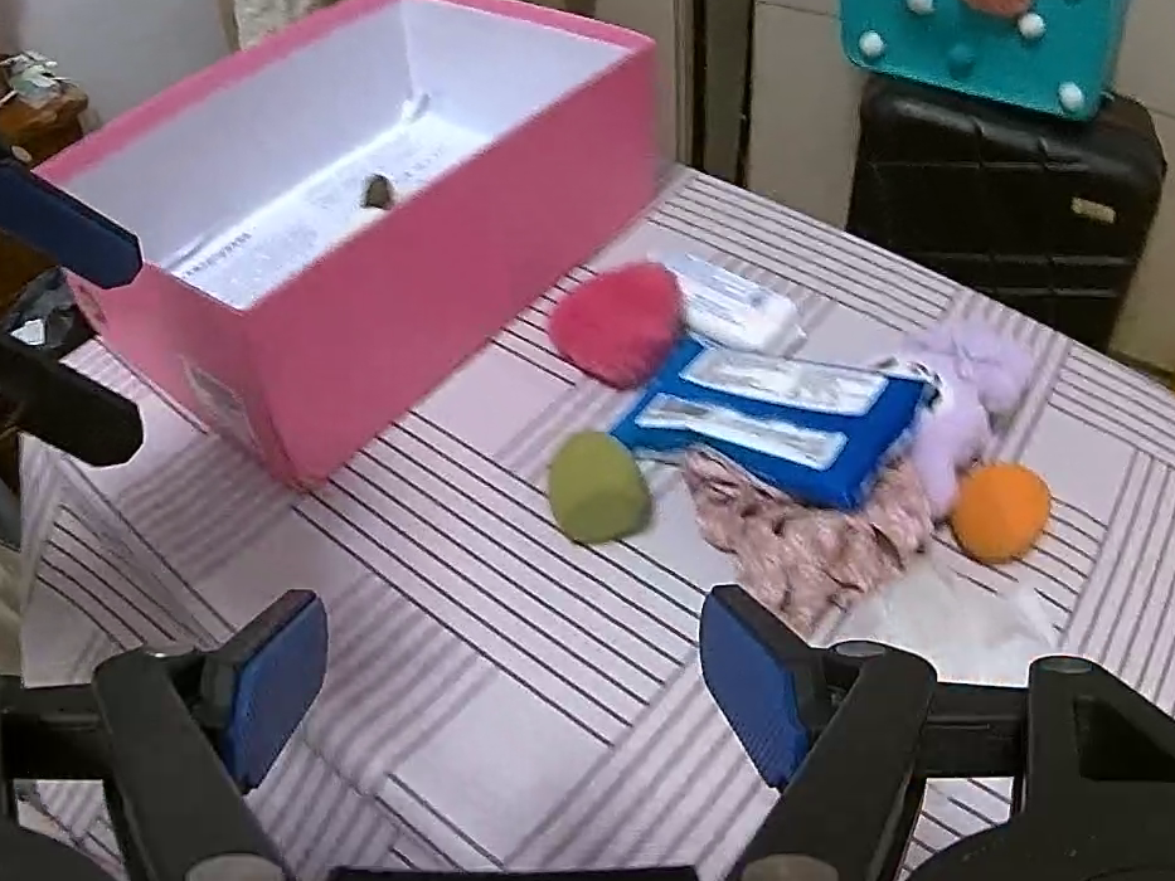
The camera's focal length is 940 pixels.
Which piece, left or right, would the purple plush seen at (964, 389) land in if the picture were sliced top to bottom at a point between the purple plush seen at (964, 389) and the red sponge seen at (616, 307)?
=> right
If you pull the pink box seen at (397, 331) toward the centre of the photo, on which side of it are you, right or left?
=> right
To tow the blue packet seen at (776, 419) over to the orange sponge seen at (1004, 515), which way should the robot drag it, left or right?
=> right
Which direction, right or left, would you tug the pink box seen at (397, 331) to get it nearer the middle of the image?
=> right
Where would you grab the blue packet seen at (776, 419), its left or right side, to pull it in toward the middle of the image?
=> left
